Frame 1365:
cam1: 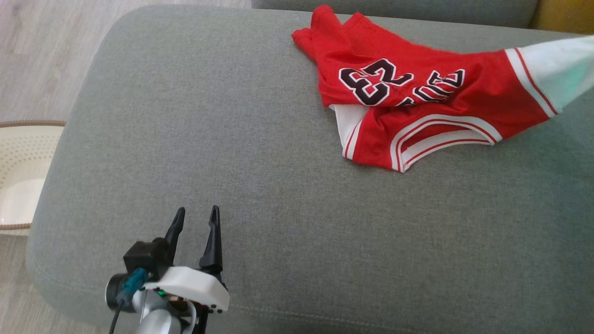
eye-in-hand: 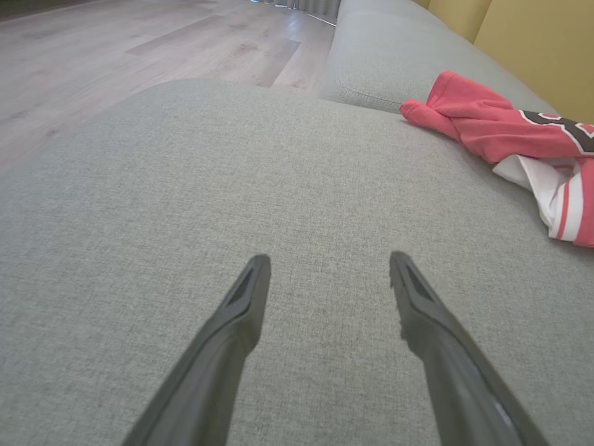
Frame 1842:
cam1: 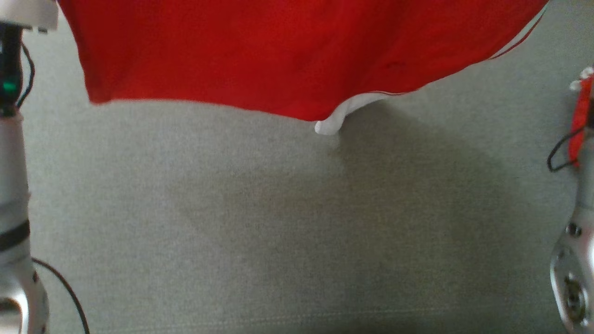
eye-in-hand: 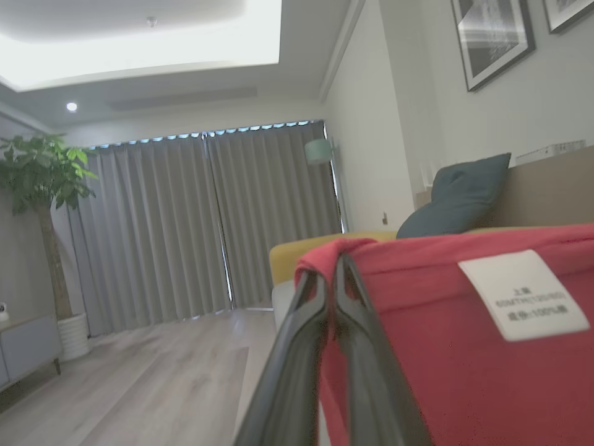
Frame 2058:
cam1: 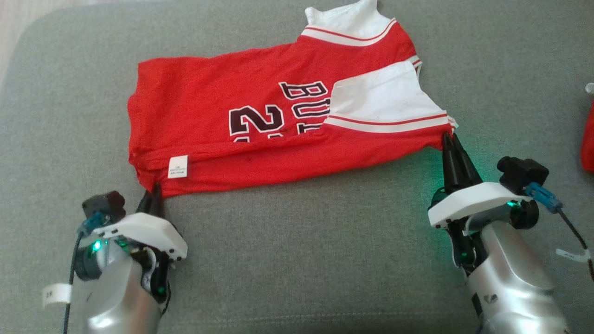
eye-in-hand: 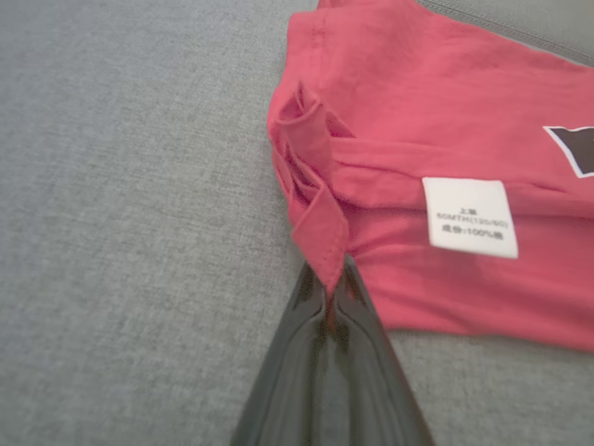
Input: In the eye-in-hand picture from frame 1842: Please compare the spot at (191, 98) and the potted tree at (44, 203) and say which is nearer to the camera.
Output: The potted tree at (44, 203).
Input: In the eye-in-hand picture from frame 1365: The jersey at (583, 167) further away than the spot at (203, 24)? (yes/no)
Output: No.
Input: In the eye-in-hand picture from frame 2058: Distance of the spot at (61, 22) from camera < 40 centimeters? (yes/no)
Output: Yes.
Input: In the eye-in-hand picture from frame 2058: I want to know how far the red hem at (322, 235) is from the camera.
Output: 9.0 centimeters.
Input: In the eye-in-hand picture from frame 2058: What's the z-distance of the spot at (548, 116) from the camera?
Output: 15.4 centimeters.
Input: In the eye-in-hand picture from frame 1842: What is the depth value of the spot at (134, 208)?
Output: 352.7 centimeters.
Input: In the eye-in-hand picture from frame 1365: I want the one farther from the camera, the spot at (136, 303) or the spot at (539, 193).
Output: The spot at (539, 193).
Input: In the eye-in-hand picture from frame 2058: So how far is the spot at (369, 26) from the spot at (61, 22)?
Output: 15.9 centimeters.
